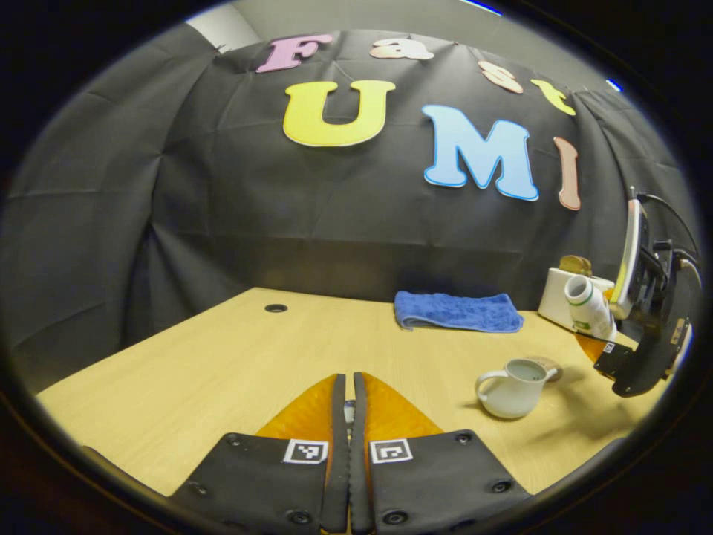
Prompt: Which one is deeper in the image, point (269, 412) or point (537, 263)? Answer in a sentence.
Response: Of point (537, 263) and point (269, 412), the camera is farther from point (537, 263).

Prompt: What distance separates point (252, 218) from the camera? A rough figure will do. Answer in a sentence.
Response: From where the picture was taken, point (252, 218) is about 63 centimeters away.

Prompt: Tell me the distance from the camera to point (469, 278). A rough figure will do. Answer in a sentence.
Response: As far as I can tell, point (469, 278) is 64 centimeters from the camera.

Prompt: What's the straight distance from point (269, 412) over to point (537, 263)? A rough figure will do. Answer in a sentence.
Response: The 3D distance between point (269, 412) and point (537, 263) comes to 80 centimeters.

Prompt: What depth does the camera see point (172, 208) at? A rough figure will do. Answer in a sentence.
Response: The estimated depth of point (172, 208) from the camera is 60 centimeters.

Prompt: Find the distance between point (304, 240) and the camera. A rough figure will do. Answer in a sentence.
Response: Point (304, 240) lies at roughly 65 centimeters from the camera.

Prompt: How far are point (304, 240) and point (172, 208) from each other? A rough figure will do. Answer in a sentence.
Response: A string stretched from point (304, 240) to point (172, 208) would measure 50 centimeters.

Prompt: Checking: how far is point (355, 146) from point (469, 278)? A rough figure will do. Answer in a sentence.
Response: The segment joining point (355, 146) and point (469, 278) has a length of 54 centimeters.

